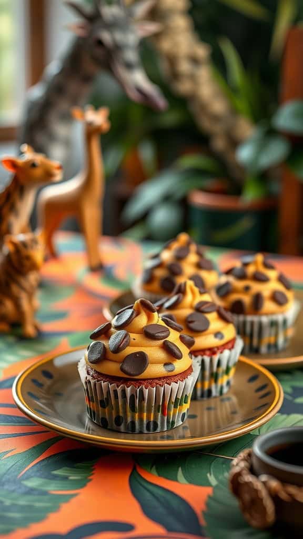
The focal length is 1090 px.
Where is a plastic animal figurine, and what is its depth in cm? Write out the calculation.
Location: (79, 191)
Endpoints: (55, 255), (97, 110)
Apparent size = √((97 - 55)² + (255 - 110)²) = 151 px
Real size ≈ 15.2 cm
Depth = focal length · real size / apparent size = 1090 · 15.2 / 151 = 109.7 cm
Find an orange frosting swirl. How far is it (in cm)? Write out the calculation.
Location: (140, 346)
Endpoints: (89, 346), (188, 348)
Apparent size = √((188 - 89)² + (348 - 346)²) = 99 px
Real size ≈ 6.2 cm
Depth = focal length · real size / apparent size = 1090 · 6.2 / 99 = 68.3 cm
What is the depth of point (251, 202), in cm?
167.1
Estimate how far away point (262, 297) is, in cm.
84.4
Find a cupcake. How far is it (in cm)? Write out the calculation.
Location: (138, 372)
Endpoints: (136, 431), (141, 299)
Apparent size = √((141 - 136)² + (431 - 299)²) = 132 px
Real size ≈ 8.4 cm
Depth = focal length · real size / apparent size = 1090 · 8.4 / 132 = 69.4 cm
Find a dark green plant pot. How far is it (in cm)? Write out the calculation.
Location: (233, 222)
Endpoints: (189, 212), (276, 230)
Apparent size = √((276 - 189)² + (230 - 212)²) = 89 px
Real size ≈ 13.8 cm
Depth = focal length · real size / apparent size = 1090 · 13.8 / 89 = 169.0 cm
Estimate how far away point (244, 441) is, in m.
0.691
